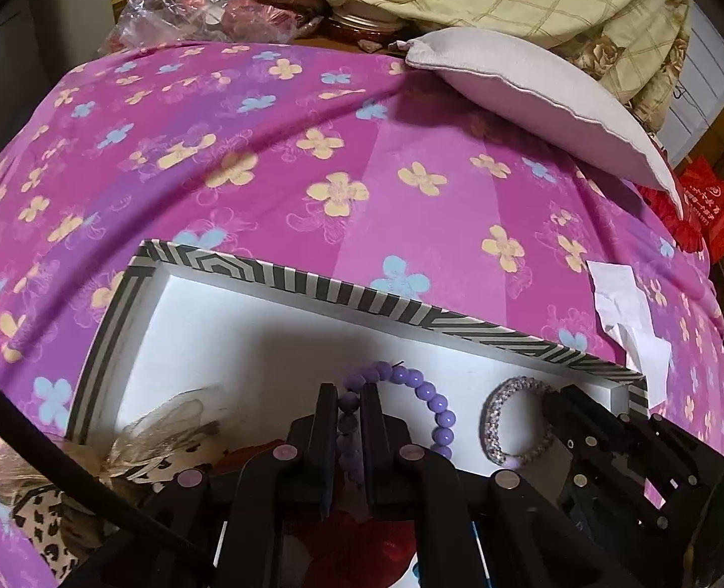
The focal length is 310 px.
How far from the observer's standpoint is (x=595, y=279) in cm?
22.2

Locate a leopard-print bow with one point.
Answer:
(64, 508)

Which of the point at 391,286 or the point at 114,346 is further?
the point at 391,286

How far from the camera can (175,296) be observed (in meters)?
0.150

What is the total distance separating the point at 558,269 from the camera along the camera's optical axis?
22.3cm

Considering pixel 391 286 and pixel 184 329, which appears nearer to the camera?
pixel 184 329

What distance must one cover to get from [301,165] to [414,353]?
15.7 cm

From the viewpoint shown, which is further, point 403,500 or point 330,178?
point 330,178

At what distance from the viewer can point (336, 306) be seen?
0.491 feet

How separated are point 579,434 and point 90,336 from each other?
28.1 centimetres

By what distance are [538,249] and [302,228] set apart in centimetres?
18.9

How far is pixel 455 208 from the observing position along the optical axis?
224 millimetres

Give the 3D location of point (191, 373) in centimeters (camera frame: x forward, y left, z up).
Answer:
(13.5, 8.6, -3.9)

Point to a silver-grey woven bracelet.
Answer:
(495,418)

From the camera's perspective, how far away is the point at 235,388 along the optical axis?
0.446ft

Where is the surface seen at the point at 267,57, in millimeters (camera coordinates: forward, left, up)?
(311, 122, 323)

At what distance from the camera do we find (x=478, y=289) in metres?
0.194

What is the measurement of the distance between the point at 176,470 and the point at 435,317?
133 mm

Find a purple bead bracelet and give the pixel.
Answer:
[425, 393]

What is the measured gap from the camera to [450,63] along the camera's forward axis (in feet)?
0.627

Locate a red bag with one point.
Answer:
(705, 212)
